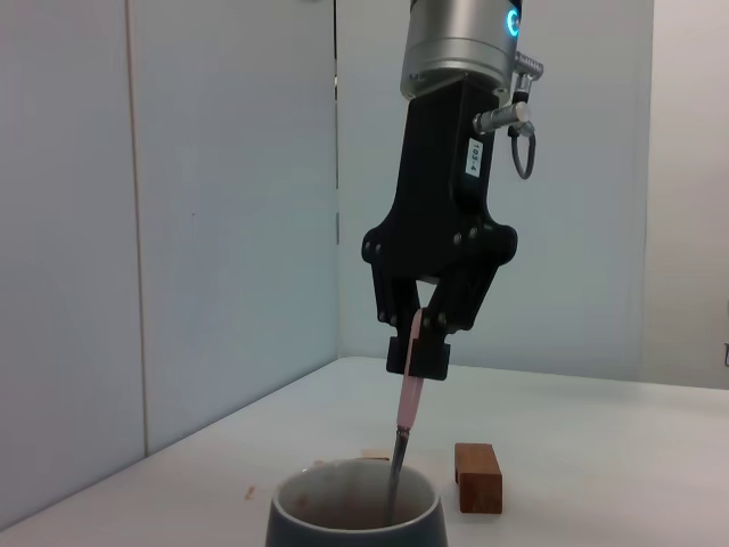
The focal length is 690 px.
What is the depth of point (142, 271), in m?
0.607
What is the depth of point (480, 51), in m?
0.330
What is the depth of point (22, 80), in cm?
48.9
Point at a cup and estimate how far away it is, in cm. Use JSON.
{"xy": [357, 515], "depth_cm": 36.0}
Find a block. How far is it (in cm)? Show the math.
Location: (478, 478)
Edges: (455, 478), (501, 478)
Size in the image = 501 - 455 = 46 px
Real size ≈ 3.3 cm
Distance from the camera = focal length * real size / size in the image = 690 * 3.3 / 46 = 49.5 cm
